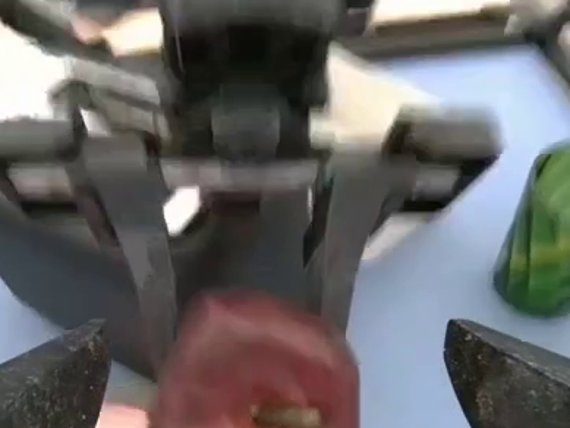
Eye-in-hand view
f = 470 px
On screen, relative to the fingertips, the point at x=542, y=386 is lower.
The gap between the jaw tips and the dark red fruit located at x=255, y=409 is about 0.023 meters.
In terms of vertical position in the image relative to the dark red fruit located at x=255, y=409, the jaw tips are further up.
